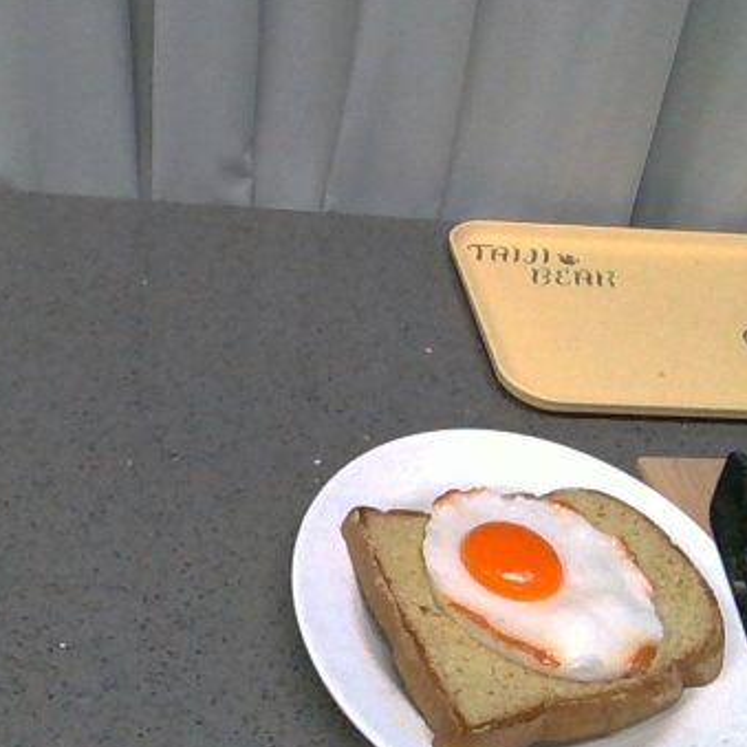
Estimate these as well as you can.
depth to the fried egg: 13.4 inches
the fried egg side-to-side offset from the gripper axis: Right: 4.0 inches
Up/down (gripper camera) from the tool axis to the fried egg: Down
